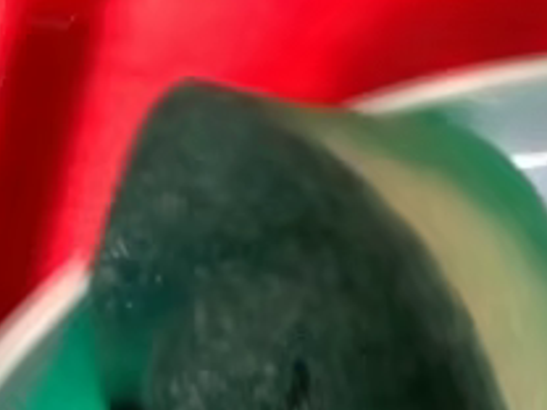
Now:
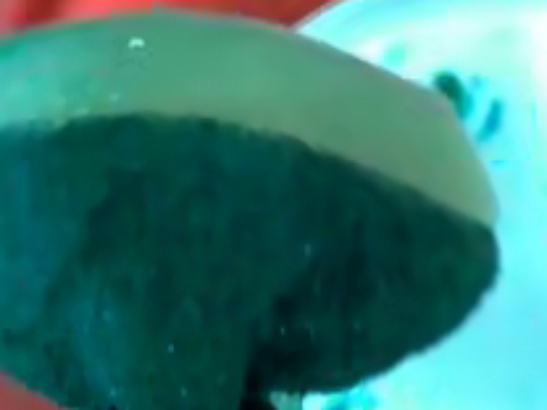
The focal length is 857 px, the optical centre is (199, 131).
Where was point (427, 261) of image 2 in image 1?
on the gripper
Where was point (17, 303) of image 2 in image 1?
on the gripper
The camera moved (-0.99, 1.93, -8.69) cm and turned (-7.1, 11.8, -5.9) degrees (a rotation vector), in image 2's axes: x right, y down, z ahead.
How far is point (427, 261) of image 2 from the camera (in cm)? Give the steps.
Match in image 1: it moves with the camera, so can't triangulate
Estimated depth ≈ 7.7 cm
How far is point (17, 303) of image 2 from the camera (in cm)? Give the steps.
Match in image 1: it moves with the camera, so can't triangulate
Estimated depth ≈ 8.0 cm
